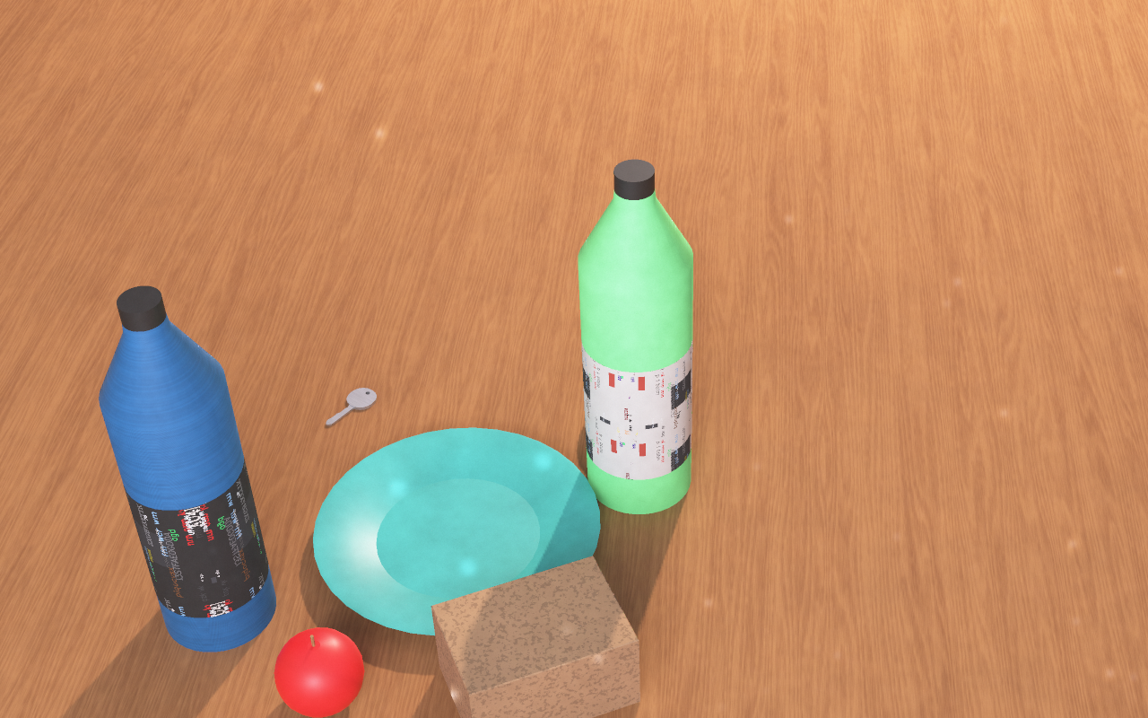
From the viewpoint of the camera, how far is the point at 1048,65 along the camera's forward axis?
6.192ft

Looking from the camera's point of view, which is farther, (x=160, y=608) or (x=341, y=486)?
(x=341, y=486)

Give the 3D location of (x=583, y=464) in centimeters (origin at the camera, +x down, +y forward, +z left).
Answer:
(9.1, 141.0, -0.8)

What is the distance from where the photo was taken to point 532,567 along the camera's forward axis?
1312mm

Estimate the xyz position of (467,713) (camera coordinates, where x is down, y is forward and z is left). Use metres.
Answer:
(0.251, 1.165, 0.076)

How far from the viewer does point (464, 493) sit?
1.383 meters

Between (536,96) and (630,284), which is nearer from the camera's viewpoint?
(630,284)

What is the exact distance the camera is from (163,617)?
1.276 metres

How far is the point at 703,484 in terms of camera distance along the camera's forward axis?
1386mm

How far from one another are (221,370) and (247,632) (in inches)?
9.10

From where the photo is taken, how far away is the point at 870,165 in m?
1.745

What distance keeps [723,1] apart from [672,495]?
2.894 ft

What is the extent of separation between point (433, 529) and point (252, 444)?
203 millimetres

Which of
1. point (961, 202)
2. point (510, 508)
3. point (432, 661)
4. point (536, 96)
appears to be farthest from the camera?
point (536, 96)

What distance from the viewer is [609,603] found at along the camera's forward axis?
47.05 inches

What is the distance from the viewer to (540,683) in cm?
115.7

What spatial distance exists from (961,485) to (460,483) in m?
0.421
